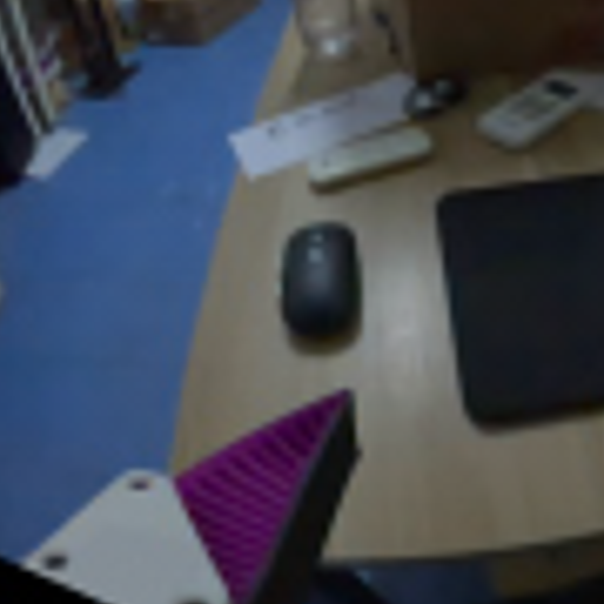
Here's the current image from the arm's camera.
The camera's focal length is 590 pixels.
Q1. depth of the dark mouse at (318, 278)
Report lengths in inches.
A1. 16.3

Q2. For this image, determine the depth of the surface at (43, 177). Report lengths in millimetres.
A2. 2099

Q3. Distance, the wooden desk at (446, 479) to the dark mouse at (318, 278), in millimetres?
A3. 164

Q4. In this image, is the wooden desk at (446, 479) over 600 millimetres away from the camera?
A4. Nope

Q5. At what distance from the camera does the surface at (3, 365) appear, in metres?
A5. 1.504

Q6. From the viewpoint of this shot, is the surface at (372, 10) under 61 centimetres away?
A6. Nope

